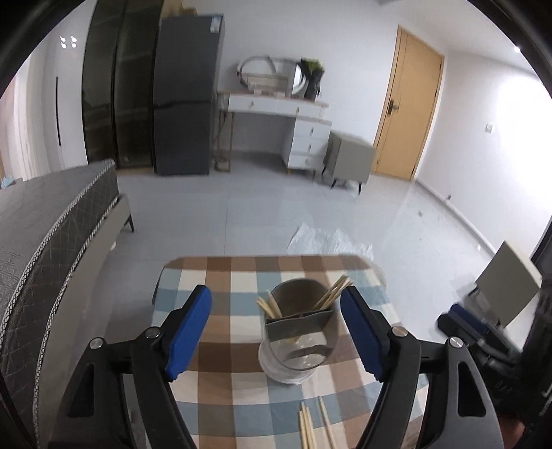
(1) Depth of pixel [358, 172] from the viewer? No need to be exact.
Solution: 6 ft
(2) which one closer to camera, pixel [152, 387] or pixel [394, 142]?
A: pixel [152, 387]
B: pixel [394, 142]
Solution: A
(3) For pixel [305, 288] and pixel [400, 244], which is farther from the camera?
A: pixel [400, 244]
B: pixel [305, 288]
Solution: A
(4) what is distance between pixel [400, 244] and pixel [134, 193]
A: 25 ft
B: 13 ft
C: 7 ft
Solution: C
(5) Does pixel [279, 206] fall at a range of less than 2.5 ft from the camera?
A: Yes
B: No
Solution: B
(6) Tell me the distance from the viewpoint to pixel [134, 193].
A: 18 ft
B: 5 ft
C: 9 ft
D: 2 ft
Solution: B
